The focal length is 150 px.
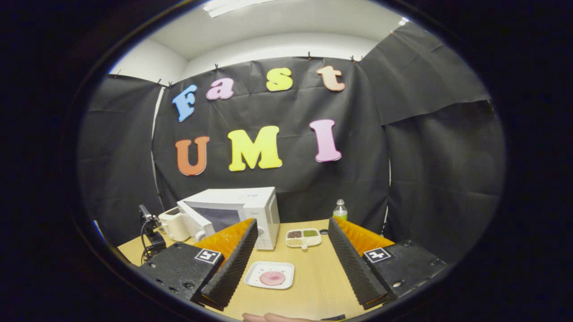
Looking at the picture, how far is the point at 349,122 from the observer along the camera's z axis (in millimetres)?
852

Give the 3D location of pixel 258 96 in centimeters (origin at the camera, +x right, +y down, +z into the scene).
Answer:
(-20.4, -54.1, 89.2)

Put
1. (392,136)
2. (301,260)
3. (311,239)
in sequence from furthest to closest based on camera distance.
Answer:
(392,136) → (311,239) → (301,260)

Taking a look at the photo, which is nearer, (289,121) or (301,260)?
(301,260)

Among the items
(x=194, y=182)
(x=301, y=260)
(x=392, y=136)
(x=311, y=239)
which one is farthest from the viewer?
(x=194, y=182)

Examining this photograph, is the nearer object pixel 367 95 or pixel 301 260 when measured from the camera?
pixel 301 260

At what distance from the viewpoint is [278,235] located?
0.66 metres

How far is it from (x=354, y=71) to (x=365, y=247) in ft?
4.22

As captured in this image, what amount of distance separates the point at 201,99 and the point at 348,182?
1.29 metres

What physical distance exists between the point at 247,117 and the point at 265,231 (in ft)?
2.58

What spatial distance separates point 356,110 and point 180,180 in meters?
1.37

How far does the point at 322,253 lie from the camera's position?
458 millimetres

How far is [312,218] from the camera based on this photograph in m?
0.86

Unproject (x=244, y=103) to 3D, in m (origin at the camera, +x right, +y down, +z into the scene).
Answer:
(-0.306, -0.486, 0.889)

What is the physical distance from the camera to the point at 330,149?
2.821ft

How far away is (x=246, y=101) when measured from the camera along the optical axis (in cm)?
89.1

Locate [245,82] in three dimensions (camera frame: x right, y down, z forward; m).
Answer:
(-0.323, -0.706, 0.892)

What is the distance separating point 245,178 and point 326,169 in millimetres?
512

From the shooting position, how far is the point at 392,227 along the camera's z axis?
0.73 m

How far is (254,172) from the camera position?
88.2cm

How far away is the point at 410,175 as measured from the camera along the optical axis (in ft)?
2.00

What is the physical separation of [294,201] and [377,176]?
592mm

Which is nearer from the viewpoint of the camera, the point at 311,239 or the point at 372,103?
the point at 311,239
